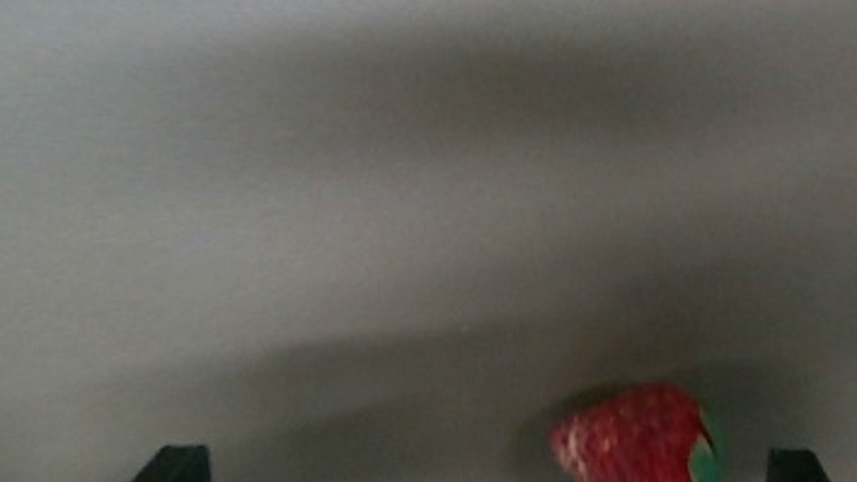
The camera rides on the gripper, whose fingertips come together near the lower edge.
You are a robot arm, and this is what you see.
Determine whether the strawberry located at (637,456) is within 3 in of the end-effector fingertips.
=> Yes
